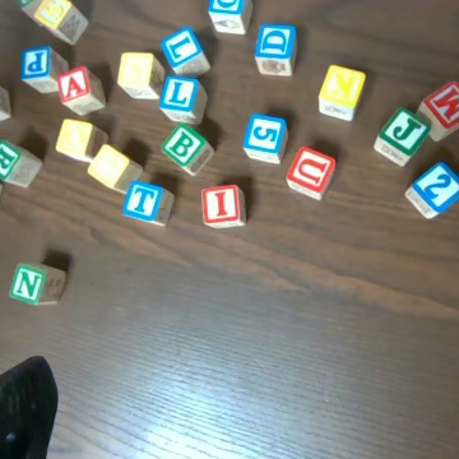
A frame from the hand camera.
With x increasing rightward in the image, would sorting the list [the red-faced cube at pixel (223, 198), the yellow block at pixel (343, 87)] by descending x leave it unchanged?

no

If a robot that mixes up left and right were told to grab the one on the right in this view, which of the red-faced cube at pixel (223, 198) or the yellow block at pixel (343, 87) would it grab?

the red-faced cube

